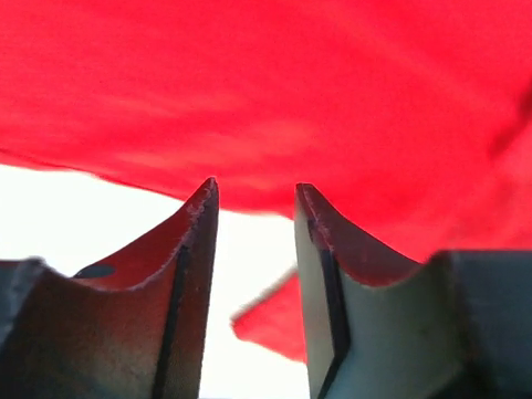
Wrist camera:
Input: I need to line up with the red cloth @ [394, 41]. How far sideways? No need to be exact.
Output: Probably 6 cm right.
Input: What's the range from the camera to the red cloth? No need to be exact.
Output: The camera is 21 cm from the red cloth.
